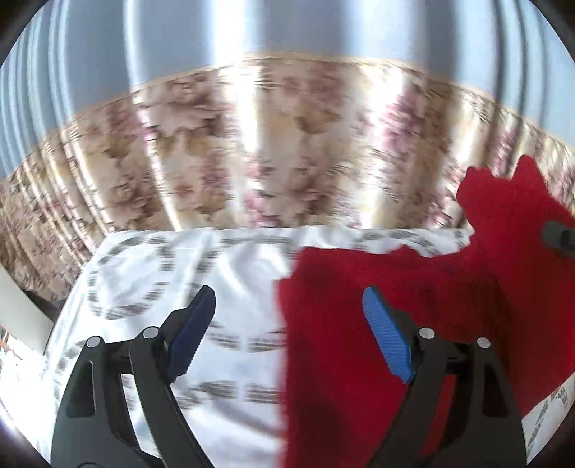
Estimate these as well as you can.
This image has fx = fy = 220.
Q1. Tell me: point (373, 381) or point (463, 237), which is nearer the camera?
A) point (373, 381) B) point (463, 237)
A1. A) point (373, 381)

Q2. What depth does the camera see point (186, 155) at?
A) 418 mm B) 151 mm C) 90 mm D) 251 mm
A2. A) 418 mm

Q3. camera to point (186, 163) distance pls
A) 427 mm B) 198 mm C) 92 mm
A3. A) 427 mm

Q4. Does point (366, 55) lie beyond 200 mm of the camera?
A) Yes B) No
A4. A) Yes

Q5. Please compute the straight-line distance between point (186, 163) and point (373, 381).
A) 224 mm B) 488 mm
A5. B) 488 mm

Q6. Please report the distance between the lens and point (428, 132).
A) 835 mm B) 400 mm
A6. B) 400 mm

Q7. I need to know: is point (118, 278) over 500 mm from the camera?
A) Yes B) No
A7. B) No

